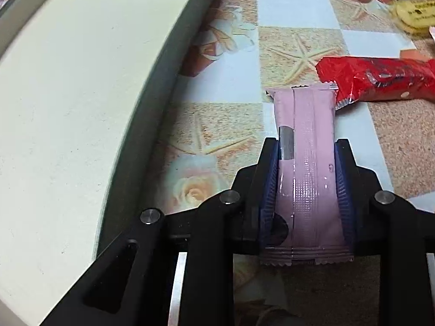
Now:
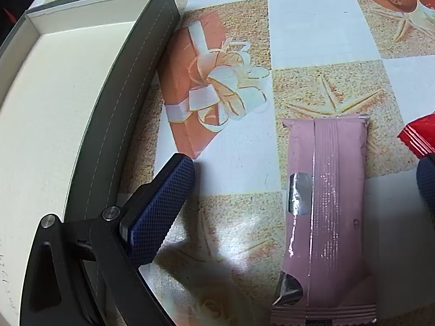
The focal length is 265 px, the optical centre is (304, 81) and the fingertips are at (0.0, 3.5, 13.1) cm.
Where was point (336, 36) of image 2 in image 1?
[308, 11]
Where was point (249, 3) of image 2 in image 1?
out of view
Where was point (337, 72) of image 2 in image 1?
[306, 33]
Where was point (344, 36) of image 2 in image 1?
[314, 12]
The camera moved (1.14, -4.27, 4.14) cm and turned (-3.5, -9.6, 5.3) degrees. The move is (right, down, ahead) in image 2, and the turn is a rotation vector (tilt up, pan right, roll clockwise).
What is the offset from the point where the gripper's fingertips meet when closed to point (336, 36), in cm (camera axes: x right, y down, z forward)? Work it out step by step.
Same point in image 1: (308, 11)
Lens distortion: small
Without the rotation = (308, 11) rotated by (3.5, 9.6, -5.3) degrees = (346, -10)
Disparity in y = -10 - 36 = -46 px
Pixels from centre = -10 - 81 = -91 px
Depth = (focal length * move down - pixels from centre * move ahead) / disparity = (265 * (-4.27) - (-91) * 4.14) / (-46) = (-1131.55 - (-376.74)) / (-46) = -754.81 / (-46) = 16.4 cm
Right of the camera = (x - centre x) * depth / focal length = (336 - 304) * 16.4 / 265 = 2.0 cm
Down from the camera = (y - centre y) * depth / focal length = (36 - 81) * 16.4 / 265 = -2.8 cm
From the fingertips = (right, down, depth) - fingertips = (2.0, -2.8, 16.4) - (0.0, 3.5, 13.1) = (2.0, -6.3, 3.3) cm
Is that point where the fingertips would close? no
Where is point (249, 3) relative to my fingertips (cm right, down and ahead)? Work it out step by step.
Same point in image 1: out of view, so can't triangulate
Estimated depth ≈ 17.6 cm
Right of the camera ≈ -3.8 cm
Down from the camera ≈ -5.5 cm
From the fingertips = (right, down, depth) - fingertips = (-3.8, -5.5, 17.6) - (0.0, 3.5, 13.1) = (-3.8, -9.0, 4.5) cm
Is that point where the fingertips would close? no
